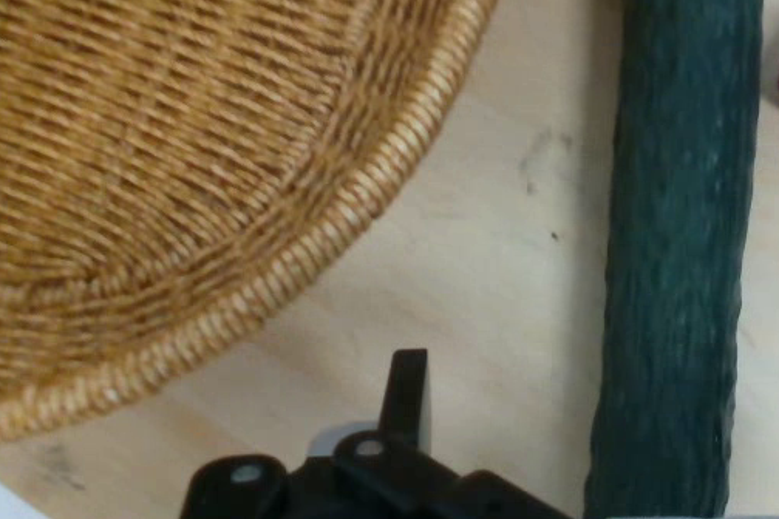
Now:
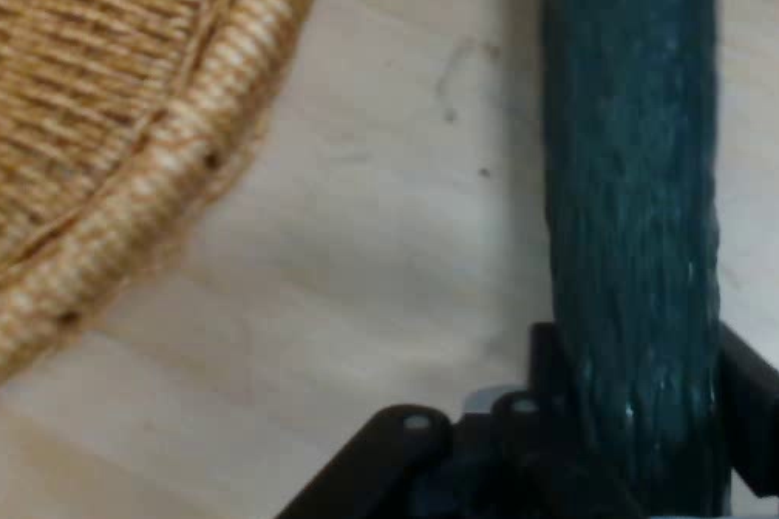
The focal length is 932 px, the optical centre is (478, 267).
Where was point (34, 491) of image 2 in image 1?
[177, 458]
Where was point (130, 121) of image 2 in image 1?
[279, 172]
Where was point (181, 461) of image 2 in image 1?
[296, 444]
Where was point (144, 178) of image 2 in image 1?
[331, 225]
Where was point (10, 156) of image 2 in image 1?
[180, 191]
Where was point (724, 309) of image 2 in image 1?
[740, 364]
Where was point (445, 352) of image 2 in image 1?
[513, 377]
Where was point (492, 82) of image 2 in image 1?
[566, 164]
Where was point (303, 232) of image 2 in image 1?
[406, 271]
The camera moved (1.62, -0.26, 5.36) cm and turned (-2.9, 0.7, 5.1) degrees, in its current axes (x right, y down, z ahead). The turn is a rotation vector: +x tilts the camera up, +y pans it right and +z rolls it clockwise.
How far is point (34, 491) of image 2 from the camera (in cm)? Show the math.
In image 1: (177, 458)
Lens distortion: small
Without the rotation = (177, 458) rotated by (2.9, -0.7, -5.1) degrees = (183, 436)
Shift in x = 183 - 34 = 149 px
Pixels from centre = 183 - 478 = -295 px
Depth = (focal length * move right - pixels from centre * move ahead) / shift = (932 * 1.62 - (-295) * 5.36) / 149 = (1509.84 - (-1581.2)) / 149 = 3091.04 / 149 = 20.7 cm
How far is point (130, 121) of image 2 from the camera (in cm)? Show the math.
In image 1: (279, 172)
Lens distortion: small
Without the rotation = (279, 172) rotated by (2.9, -0.7, -5.1) degrees = (256, 143)
Shift in x = 256 - 130 = 126 px
Pixels from centre = 256 - 478 = -222 px
Depth = (focal length * move right - pixels from centre * move ahead) / shift = (932 * 1.62 - (-222) * 5.36) / 126 = (1509.84 - (-1189.92)) / 126 = 2699.76 / 126 = 21.4 cm
